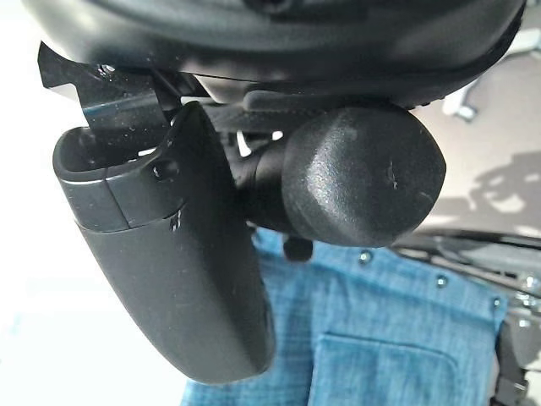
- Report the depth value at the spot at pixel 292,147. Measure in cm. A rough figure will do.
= 7
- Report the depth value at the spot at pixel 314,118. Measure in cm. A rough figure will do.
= 6
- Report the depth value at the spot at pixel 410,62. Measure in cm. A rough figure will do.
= 5
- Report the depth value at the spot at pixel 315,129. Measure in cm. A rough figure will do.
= 6
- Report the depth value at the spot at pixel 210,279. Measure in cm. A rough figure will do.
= 7
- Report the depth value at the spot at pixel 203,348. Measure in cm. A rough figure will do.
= 8
